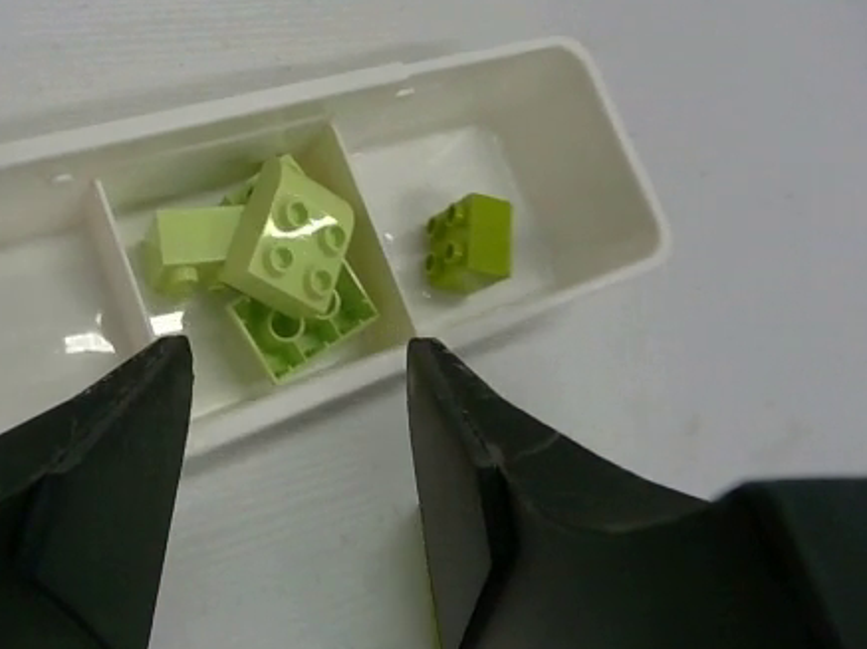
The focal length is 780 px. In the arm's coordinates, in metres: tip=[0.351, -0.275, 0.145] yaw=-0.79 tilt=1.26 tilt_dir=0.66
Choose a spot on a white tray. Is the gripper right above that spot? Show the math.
White tray: pixel (604, 159)
Going straight down, the gripper lands at: (221, 413)
Error right in the image ~ 0.153 m
Error up in the image ~ 0.112 m
Image right, in the arm's axes = (cos(yaw), sin(yaw)) = (cos(-0.79), sin(-0.79)) = (0.704, -0.710)
Image up, in the arm's axes = (-sin(yaw), cos(yaw)) = (0.710, 0.704)
Move = error right * image right + error up * image up = 0.153 * (0.704, -0.710) + 0.112 * (0.710, 0.704) = (0.187, -0.030) m
Goal = tip + move = (0.351, -0.275) + (0.187, -0.030) = (0.538, -0.305) m
Distance to move = sqrt(0.187**2 + (-0.030)**2) = 0.189 m
Lined up (within 0.02 m)? 0.189 >= 0.02, so no
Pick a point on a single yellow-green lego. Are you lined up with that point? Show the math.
Single yellow-green lego: pixel (469, 241)
Going straight down, the gripper lands at: (221, 413)
Error right in the image ~ 0.098 m
Error up in the image ~ 0.075 m
Image right, in the arm's axes = (cos(yaw), sin(yaw)) = (cos(-0.79), sin(-0.79)) = (0.704, -0.710)
Image up, in the arm's axes = (-sin(yaw), cos(yaw)) = (0.710, 0.704)
Move = error right * image right + error up * image up = 0.098 * (0.704, -0.710) + 0.075 * (0.710, 0.704) = (0.122, -0.017) m
Goal = tip + move = (0.351, -0.275) + (0.122, -0.017) = (0.473, -0.292) m
Distance to move = sqrt(0.122**2 + (-0.017)**2) = 0.123 m
Lined up (within 0.02 m)? 0.123 >= 0.02, so no
